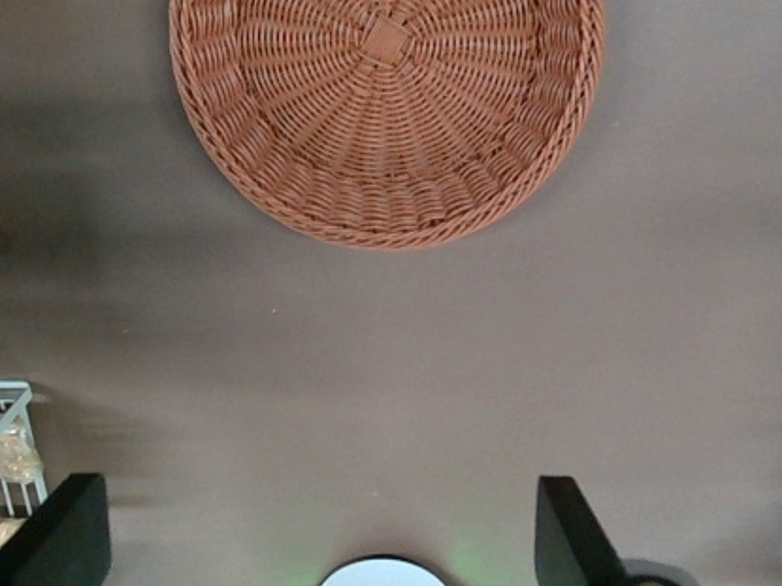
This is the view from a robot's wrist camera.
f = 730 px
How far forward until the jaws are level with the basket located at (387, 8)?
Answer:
388 millimetres
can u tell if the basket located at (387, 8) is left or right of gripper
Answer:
Right
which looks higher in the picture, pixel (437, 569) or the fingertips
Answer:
The fingertips
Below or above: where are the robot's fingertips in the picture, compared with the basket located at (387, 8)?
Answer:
Below
